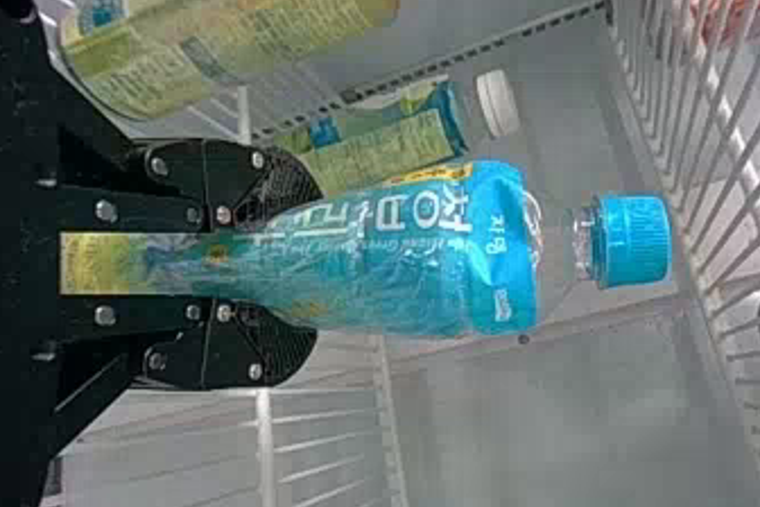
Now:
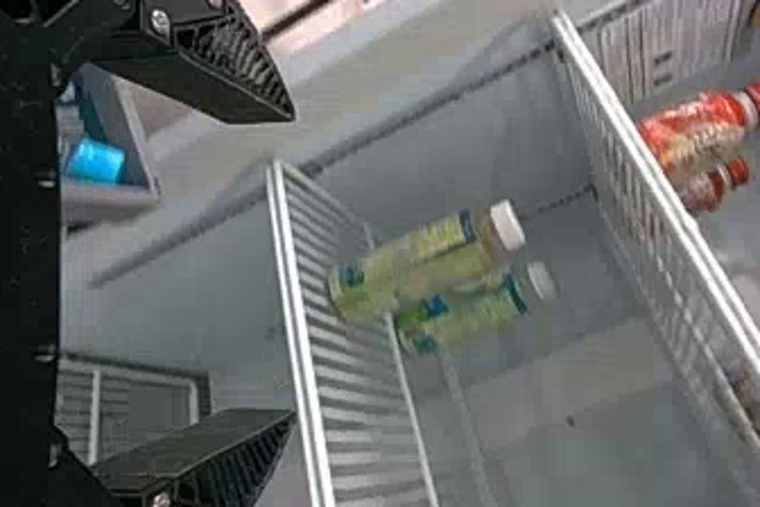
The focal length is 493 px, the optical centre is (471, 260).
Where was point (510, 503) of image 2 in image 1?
[421, 433]
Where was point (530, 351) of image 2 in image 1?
hidden
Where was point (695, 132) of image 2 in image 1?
out of view
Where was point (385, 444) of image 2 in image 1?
hidden
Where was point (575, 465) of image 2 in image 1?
[518, 394]
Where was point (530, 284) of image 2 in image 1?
[476, 101]
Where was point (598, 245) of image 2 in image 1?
[600, 92]
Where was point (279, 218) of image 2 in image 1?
out of view
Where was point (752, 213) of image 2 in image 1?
out of view
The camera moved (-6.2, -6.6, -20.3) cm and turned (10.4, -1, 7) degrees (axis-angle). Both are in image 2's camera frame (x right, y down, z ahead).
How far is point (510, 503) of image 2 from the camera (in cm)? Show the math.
Match in image 1: (421, 433)
Lens distortion: small
Corrected for the turn = (421, 433) rotated by (-10.4, 1, -7) degrees = (455, 546)
Disparity in x = 455 − 510 = -55 px
Pixels from centre = 455 − 471 = -16 px
Depth = (focal length × move right − pixels from centre × move ahead) / disparity = (493 × (-6.2) − (-16) × (-20.3)) / (-55) = (-3056.6 − 324.8) / (-55) = -3381.4 / (-55) = 61.5 cm
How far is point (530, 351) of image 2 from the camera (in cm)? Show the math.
Match in image 1: hidden, so can't triangulate
Depth ≈ 67.3 cm
